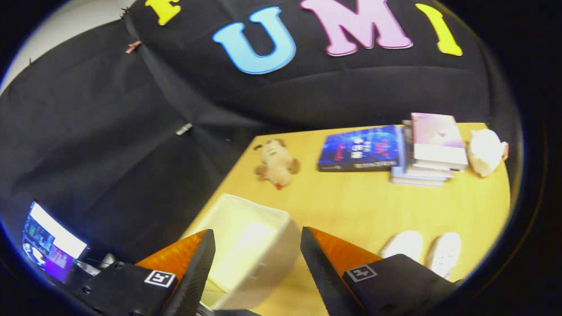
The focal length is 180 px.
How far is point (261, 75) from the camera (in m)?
0.728
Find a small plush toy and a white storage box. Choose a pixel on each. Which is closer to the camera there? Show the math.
Small plush toy: at (277, 162), depth ≈ 62.3 cm
White storage box: at (252, 245), depth ≈ 45.5 cm
Comparison: 45.5 < 62.3
Closer: white storage box
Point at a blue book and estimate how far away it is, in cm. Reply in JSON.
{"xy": [359, 149], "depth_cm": 50.1}
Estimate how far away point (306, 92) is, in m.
0.704
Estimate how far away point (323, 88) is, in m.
0.653
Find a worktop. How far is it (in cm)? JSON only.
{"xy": [353, 201], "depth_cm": 43.2}
